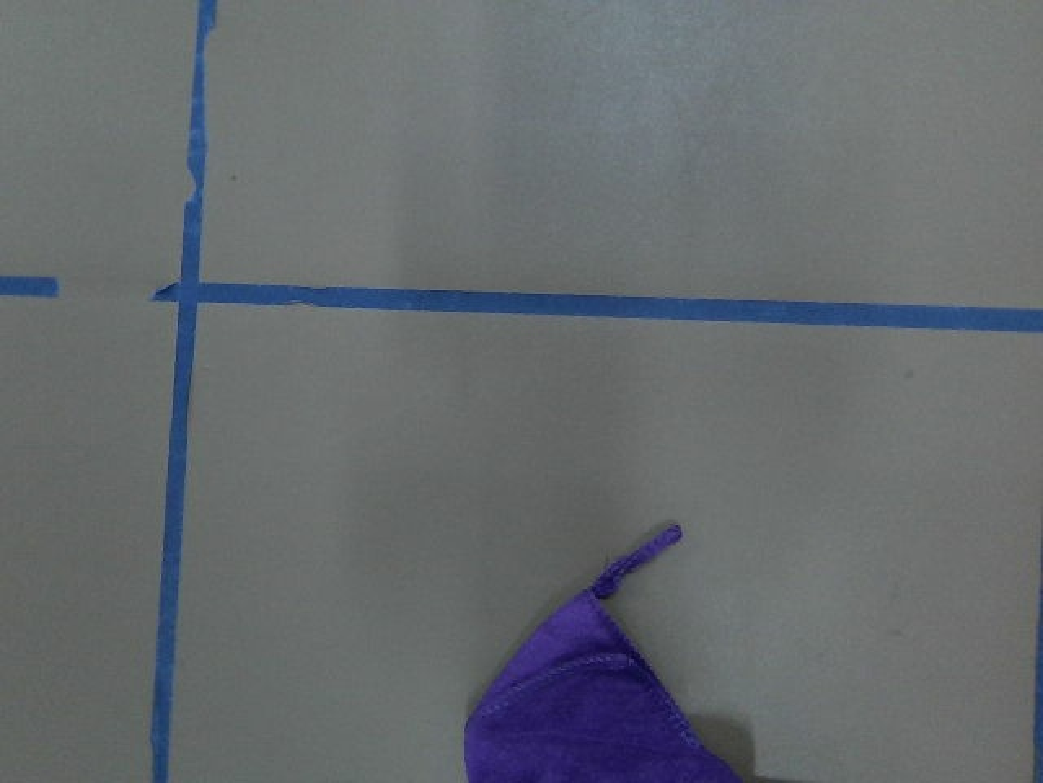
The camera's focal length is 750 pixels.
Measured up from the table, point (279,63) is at 0 inches.
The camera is 14 inches above the table.
